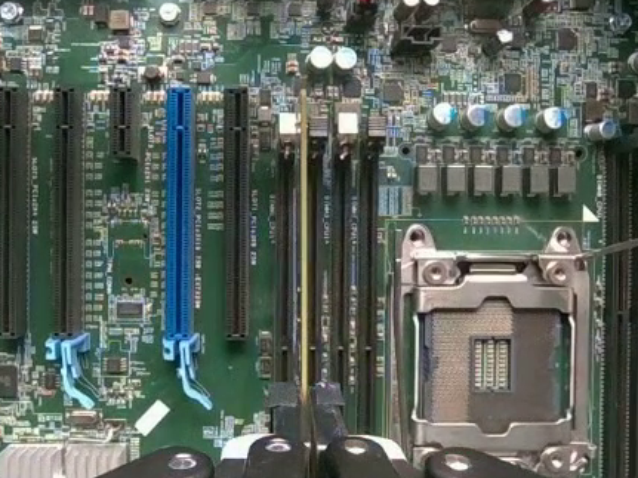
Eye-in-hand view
Q1. How far from the camera would you say point [27, 102] is?
A1. Around 20.3 cm

Q2. Along the viewing direction, how far away is point [113, 101]?
A2. Around 20.1 cm

Q3. Please tell me the depth of point [150, 82] as seen from the camera.
A3. Around 21.0 cm

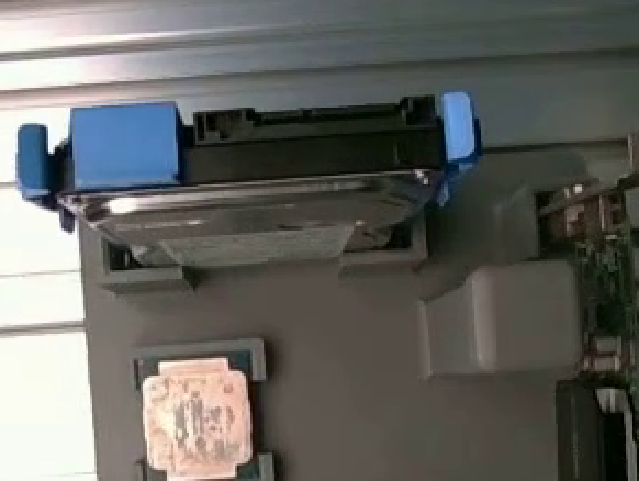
Q4. How far from the camera would you say point [422, 310] is?
A4. Around 36.4 cm

Q5. Along the viewing direction, how far away is point [563, 319]?
A5. Around 22.9 cm

Q6. Please tell me the depth of point [286, 66] as seen from the camera.
A6. Around 38.6 cm

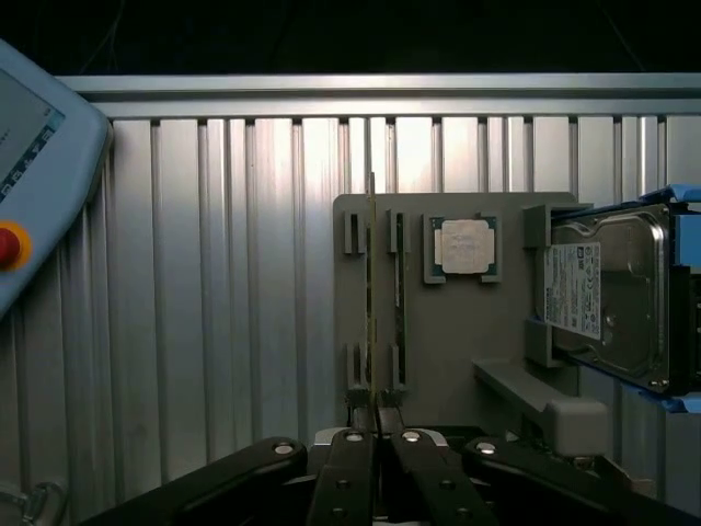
Q7. How far from the camera would you say point [149, 434] is?
A7. Around 36.5 cm

Q8. Along the viewing direction, how far away is point [429, 140]?
A8. Around 36.7 cm

Q9. Please tell me the depth of point [517, 468] as seen from the camera.
A9. Around 9.2 cm

